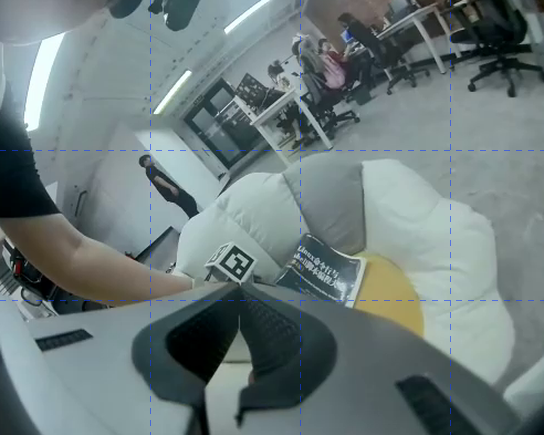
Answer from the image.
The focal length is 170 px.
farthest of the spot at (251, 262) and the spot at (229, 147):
The spot at (229, 147)
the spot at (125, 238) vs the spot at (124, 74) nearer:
The spot at (124, 74)
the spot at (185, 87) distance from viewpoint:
3.08 m
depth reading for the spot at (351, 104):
2.63 m
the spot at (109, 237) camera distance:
3.72 m
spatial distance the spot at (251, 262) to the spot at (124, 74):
3.43 m
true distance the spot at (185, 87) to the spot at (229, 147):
2.21 m
